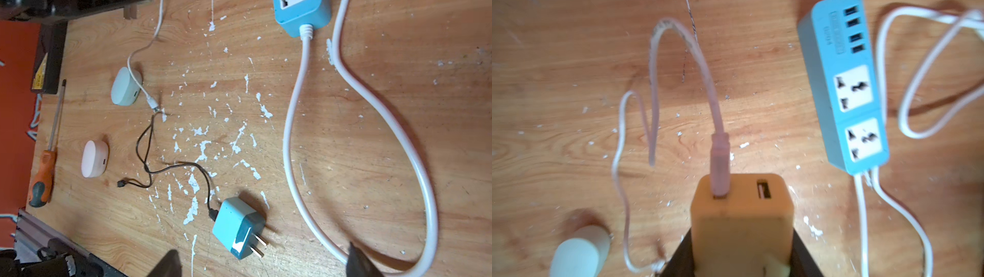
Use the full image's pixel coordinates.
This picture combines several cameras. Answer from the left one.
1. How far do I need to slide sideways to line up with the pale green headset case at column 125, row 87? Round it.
Left by 0.22 meters.
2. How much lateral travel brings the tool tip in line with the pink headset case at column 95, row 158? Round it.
Left by 0.29 meters.
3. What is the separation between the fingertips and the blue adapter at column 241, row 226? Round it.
0.16 meters.
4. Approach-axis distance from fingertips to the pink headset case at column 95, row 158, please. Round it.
0.28 meters.
